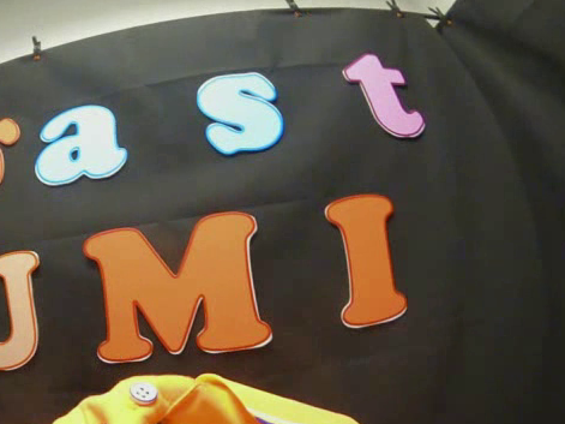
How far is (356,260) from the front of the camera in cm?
86.3

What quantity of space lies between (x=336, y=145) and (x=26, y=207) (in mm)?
772

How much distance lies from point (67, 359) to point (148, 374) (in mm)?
184

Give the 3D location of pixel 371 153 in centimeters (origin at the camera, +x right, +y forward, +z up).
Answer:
(23.6, 95.9, 17.0)

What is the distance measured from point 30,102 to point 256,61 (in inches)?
25.29

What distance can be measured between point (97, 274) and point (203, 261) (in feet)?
0.762

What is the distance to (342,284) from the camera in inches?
33.03

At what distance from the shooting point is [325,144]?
939 mm

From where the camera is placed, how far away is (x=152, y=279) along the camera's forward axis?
76.4 centimetres

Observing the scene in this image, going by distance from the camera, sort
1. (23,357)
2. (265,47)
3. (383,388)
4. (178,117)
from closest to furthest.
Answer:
(23,357) < (383,388) < (178,117) < (265,47)

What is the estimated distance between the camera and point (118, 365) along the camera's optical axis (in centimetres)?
69.3

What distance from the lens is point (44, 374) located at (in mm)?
651

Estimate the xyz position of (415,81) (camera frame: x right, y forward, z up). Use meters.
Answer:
(0.453, 1.078, 0.454)

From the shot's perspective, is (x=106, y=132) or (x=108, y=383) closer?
(x=108, y=383)

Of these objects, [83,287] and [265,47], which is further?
[265,47]

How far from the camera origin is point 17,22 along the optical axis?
1.027 m

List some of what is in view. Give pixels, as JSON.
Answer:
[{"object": "white button", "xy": [142, 392]}]

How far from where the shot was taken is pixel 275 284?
2.657 ft
